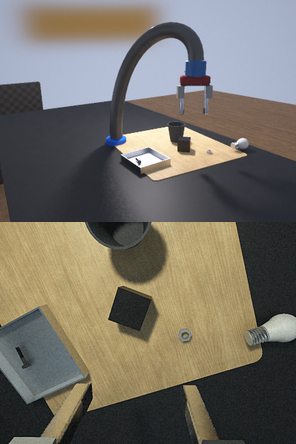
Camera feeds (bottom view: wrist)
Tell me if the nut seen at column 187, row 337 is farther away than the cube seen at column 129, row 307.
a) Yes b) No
a
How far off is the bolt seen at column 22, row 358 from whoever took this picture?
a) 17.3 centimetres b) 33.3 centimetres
b
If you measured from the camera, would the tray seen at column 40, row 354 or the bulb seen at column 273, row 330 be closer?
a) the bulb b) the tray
a
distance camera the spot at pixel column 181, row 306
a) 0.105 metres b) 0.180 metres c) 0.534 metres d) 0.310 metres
d
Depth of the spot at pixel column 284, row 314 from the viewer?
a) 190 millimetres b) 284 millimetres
b
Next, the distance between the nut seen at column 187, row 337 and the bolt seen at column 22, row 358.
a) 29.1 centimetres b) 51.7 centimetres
a
